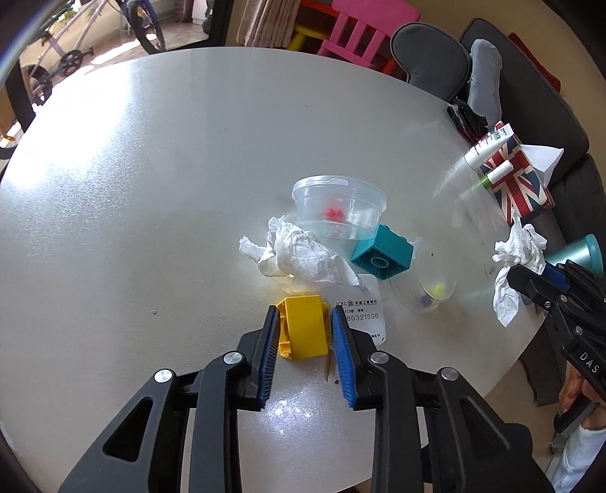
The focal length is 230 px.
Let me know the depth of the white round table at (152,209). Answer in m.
0.137 metres
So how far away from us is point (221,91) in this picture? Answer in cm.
19.5 centimetres
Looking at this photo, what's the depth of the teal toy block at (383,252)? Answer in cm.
14.2 centimetres
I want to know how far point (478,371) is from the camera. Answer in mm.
174 millimetres
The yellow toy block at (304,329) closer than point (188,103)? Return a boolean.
True
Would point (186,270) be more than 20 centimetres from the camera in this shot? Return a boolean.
False
